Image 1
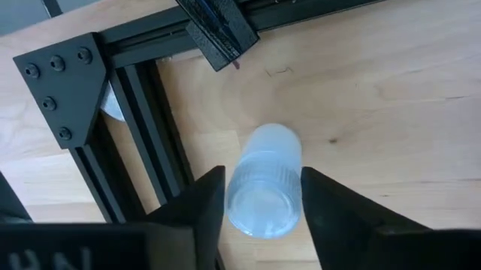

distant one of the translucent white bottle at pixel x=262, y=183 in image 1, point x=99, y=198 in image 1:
point x=99, y=198 in image 1
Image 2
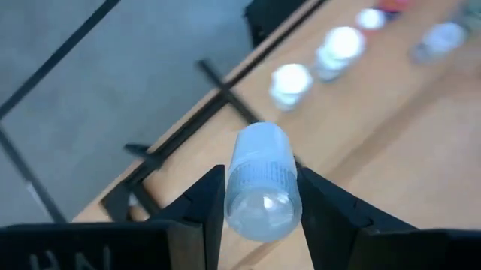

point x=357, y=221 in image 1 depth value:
6 cm
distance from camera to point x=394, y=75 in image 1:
12 cm
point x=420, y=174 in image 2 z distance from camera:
38 cm
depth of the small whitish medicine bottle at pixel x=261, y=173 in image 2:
9 cm
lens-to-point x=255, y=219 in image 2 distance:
9 cm
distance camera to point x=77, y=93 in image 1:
14 cm
